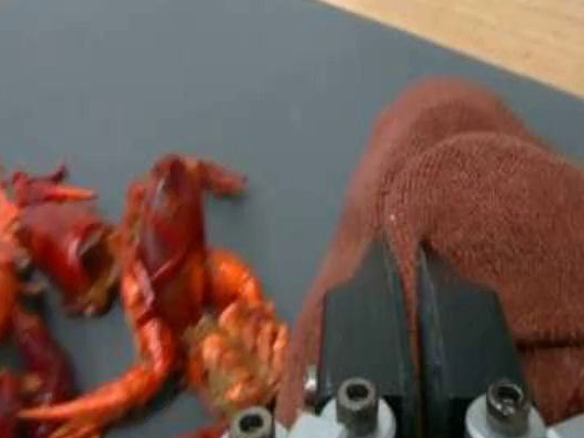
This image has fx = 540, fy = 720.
In camera coordinates, the spot at pixel (517, 435) has a depth of 8.1cm.
The spot at pixel (433, 55) sits 41.7cm from the camera.
The actual distance between the spot at pixel (119, 281) and the spot at pixel (12, 119) is close to 21.1cm.
Depth-wise, of the spot at pixel (119, 281) and the spot at pixel (193, 408), the nearer is the spot at pixel (193, 408).
The camera is separated from the spot at pixel (343, 77) by 40.9cm.
Between the spot at pixel (517, 435) and the spot at pixel (343, 77), the distance is 34.5cm.
